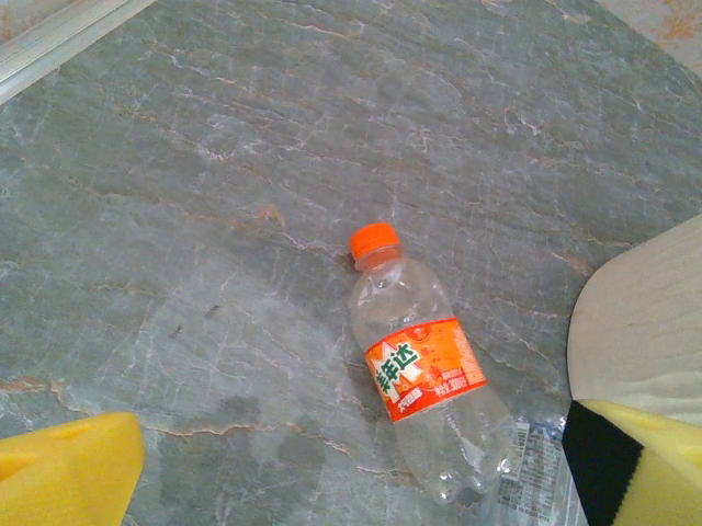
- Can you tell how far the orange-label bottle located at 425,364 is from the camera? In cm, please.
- The depth is 22.1 cm.
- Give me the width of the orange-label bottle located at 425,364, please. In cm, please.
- roughly 5.5 cm
